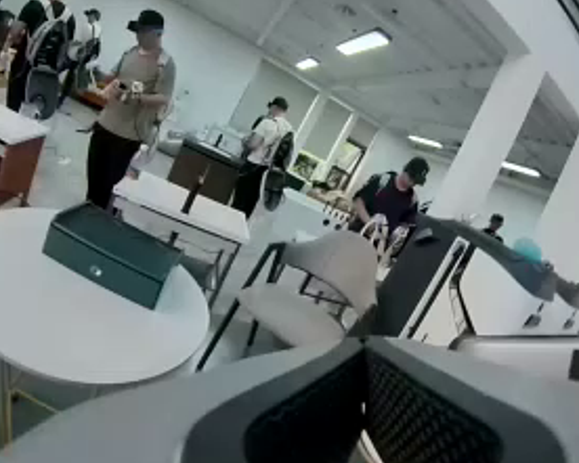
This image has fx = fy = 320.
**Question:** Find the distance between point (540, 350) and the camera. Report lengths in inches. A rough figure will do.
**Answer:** ~5 inches

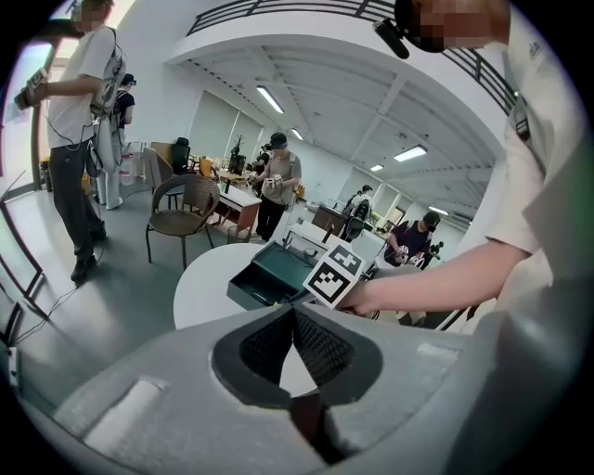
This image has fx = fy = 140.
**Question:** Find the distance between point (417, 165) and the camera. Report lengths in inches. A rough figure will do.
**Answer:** ~110 inches

